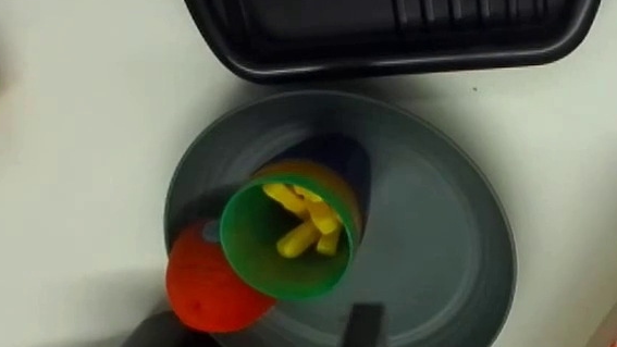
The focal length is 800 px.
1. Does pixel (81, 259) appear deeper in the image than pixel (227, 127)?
Yes
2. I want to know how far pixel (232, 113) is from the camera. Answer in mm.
About 535 mm
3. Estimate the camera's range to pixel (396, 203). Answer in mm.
About 561 mm
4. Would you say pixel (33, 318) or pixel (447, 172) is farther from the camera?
Pixel (33, 318)
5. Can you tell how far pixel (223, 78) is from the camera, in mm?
About 572 mm
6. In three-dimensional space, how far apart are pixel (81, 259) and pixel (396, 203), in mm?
About 272 mm
